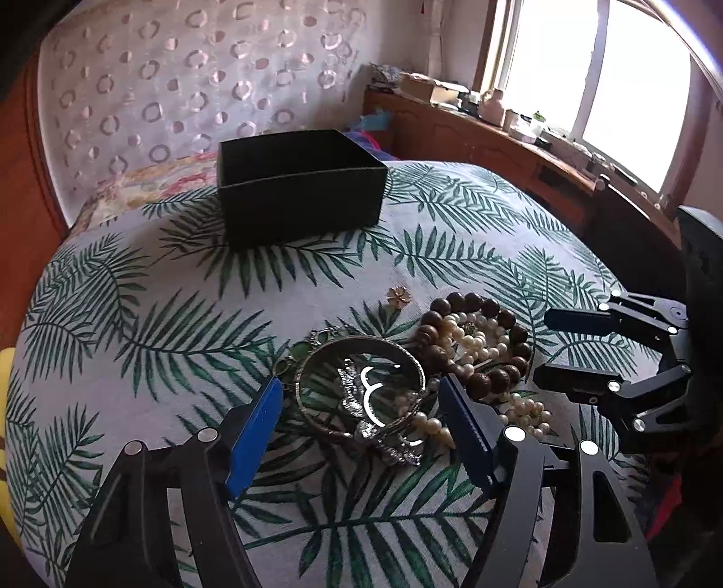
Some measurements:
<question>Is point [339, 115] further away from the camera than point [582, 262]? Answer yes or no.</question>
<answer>yes</answer>
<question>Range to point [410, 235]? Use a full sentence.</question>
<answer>Point [410, 235] sits 23.6 centimeters from the camera.</answer>
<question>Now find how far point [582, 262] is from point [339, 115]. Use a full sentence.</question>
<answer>The Euclidean distance from point [339, 115] to point [582, 262] measures 216.1 centimeters.</answer>
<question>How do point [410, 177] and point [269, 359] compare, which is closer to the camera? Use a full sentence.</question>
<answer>In the comparison between point [410, 177] and point [269, 359], the closer to the camera is point [269, 359].</answer>
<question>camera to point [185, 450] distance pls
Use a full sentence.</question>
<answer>Looking through the camera, point [185, 450] is about 6.1 centimeters away.</answer>
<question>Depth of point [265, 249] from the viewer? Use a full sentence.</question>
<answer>The camera is separated from point [265, 249] by 20.4 centimeters.</answer>
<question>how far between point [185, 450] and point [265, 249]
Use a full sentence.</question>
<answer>As the crow flies, point [185, 450] to point [265, 249] is 16.8 centimeters.</answer>
